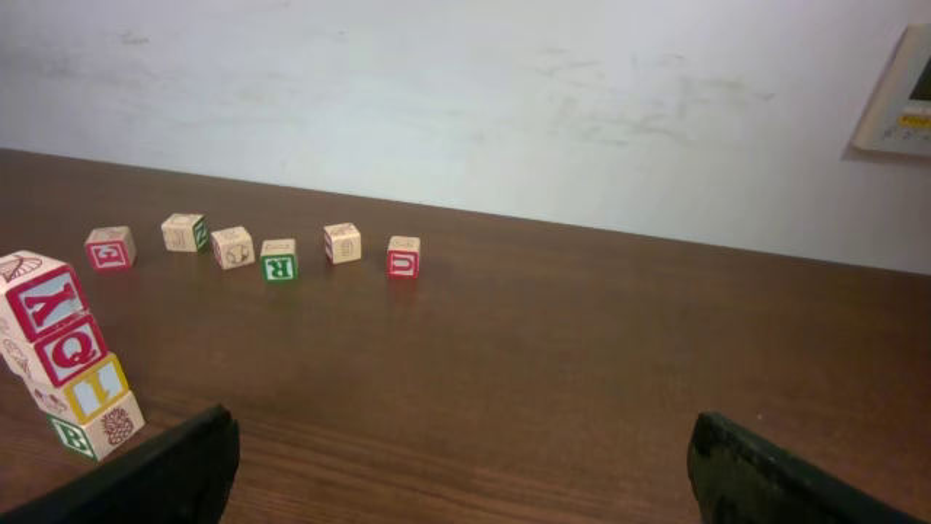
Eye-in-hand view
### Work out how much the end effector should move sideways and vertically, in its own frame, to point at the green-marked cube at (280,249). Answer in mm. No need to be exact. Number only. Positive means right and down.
-173, 104

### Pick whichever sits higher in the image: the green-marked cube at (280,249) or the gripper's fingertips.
the green-marked cube at (280,249)

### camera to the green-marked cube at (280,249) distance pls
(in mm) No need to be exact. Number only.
445

